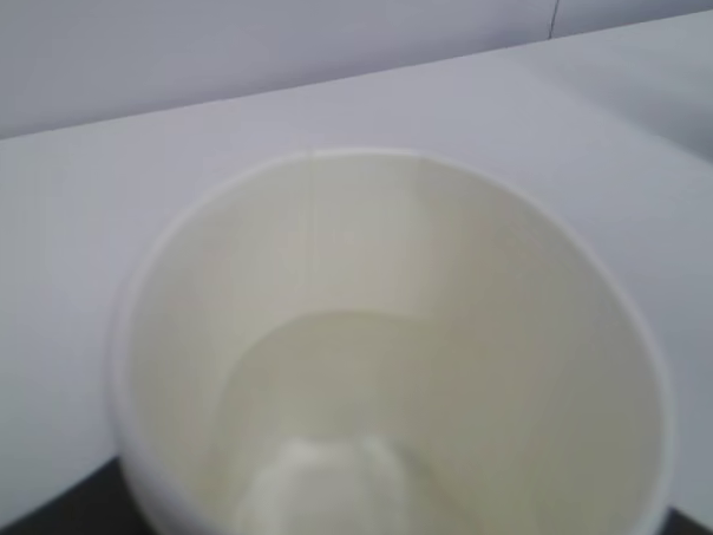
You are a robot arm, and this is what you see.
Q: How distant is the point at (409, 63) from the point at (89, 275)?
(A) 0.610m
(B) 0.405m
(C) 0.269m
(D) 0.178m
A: C
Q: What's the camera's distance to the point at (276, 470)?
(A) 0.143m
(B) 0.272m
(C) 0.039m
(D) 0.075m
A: A
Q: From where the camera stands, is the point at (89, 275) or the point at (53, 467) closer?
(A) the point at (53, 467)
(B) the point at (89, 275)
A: A
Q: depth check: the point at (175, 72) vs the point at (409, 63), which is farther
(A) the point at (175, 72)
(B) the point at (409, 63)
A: B
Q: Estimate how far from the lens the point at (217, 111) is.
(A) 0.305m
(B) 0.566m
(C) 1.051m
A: A
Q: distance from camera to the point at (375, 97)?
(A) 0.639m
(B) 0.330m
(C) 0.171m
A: B
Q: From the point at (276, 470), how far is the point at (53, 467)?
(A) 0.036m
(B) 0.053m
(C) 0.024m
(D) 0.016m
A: B
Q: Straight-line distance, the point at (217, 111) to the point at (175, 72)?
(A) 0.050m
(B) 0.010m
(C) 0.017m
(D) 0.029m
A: D
